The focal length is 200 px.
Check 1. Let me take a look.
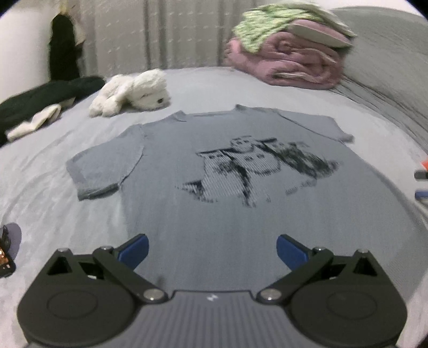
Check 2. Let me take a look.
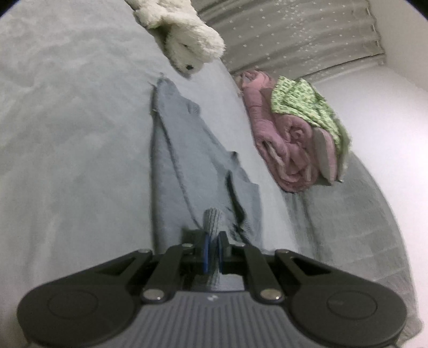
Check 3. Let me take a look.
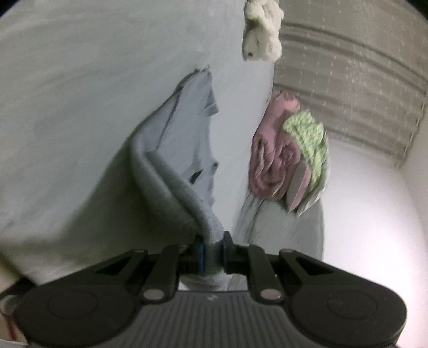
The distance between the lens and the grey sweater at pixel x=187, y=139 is 0.298 meters.
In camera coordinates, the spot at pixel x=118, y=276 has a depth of 0.067 meters.
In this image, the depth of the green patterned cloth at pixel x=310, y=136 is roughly 1.179 meters.
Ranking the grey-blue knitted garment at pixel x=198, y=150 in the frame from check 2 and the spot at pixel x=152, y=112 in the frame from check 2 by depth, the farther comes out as the grey-blue knitted garment at pixel x=198, y=150 in the frame from check 2.
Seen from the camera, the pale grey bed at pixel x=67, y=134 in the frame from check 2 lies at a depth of 0.107 meters.
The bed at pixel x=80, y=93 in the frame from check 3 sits 0.118 meters from the camera.
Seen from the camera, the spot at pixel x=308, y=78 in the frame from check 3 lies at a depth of 1.908 meters.
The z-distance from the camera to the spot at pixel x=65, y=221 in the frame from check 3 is 0.138 meters.
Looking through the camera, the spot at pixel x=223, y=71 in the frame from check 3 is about 0.394 meters away.
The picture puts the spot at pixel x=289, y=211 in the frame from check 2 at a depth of 1.070 meters.
